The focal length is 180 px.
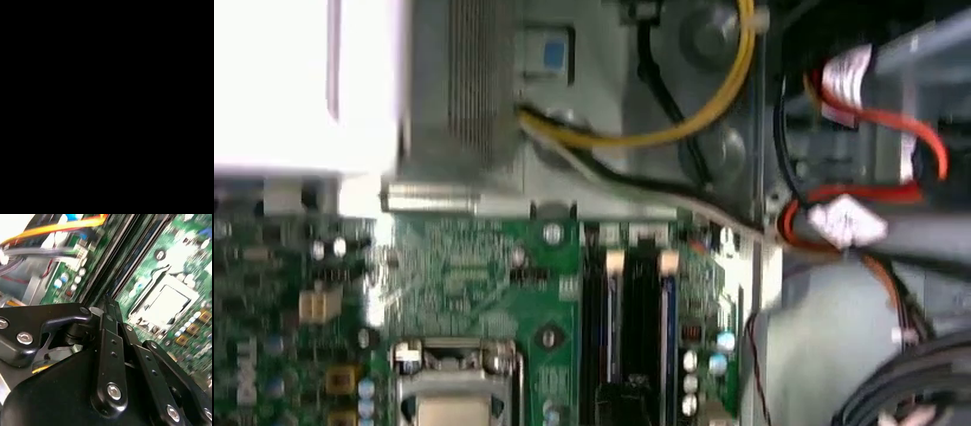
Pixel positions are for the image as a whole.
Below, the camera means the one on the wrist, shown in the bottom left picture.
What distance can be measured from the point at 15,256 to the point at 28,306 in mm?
52

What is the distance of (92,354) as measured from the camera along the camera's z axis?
89mm

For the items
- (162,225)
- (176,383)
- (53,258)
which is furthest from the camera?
(162,225)

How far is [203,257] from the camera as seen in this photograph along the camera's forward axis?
0.17 metres

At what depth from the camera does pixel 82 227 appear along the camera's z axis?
0.397 feet

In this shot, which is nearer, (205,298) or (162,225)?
(162,225)

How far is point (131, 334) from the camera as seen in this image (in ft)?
0.42

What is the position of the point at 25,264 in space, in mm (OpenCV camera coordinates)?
(-89, -62, 188)

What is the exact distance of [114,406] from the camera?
2.40 inches

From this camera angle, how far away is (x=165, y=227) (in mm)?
155

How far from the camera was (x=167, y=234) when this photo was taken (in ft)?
0.53

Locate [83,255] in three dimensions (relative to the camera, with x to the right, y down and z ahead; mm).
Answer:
(-20, -56, 149)

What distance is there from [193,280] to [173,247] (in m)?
0.04

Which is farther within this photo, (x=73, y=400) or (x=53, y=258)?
(x=53, y=258)

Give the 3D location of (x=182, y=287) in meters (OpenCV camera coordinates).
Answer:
(0.077, -0.033, 0.182)

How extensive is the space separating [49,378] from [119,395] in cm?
2.7

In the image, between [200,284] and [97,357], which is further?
[200,284]

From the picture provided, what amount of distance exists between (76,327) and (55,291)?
8.8cm

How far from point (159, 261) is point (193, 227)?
3.9 centimetres

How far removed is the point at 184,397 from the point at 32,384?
0.08 metres

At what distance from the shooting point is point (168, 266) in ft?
0.57

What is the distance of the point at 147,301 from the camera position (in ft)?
0.62

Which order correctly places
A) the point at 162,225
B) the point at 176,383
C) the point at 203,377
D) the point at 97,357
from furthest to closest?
the point at 203,377 > the point at 162,225 > the point at 176,383 > the point at 97,357
